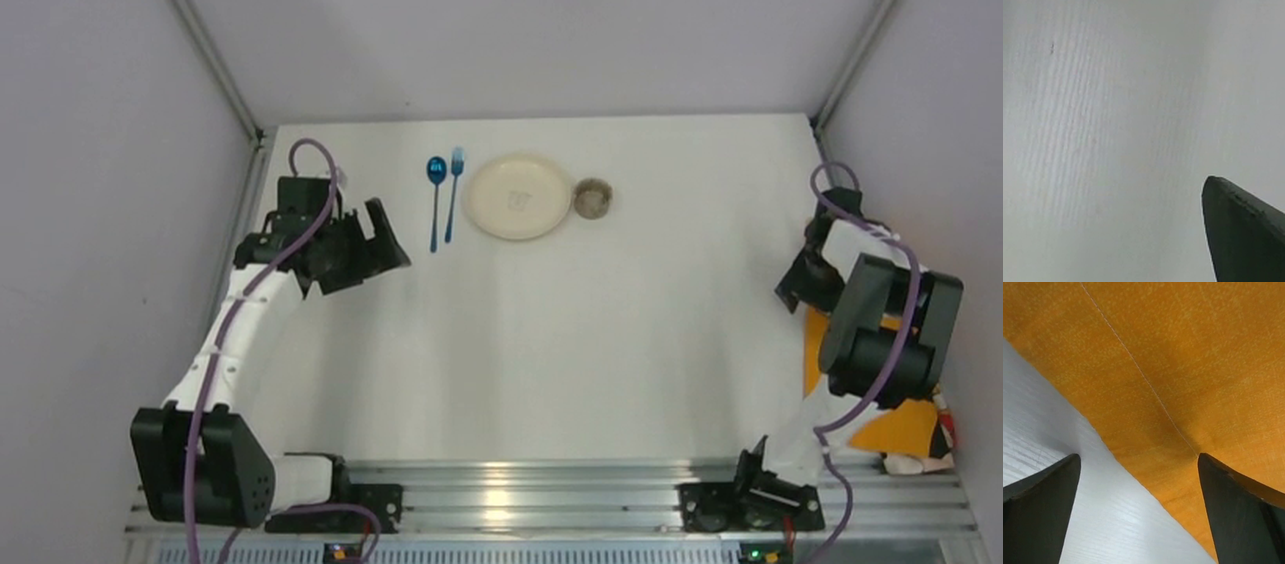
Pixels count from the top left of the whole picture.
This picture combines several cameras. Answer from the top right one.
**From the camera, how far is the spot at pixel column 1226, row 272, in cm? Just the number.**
13.4

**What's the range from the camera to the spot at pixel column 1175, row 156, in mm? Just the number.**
354

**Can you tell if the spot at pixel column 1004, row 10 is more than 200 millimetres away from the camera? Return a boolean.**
true

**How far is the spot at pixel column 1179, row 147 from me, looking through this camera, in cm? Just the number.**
35.3

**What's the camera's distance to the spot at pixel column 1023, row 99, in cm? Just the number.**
28.4

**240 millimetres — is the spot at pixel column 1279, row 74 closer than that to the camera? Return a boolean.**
false

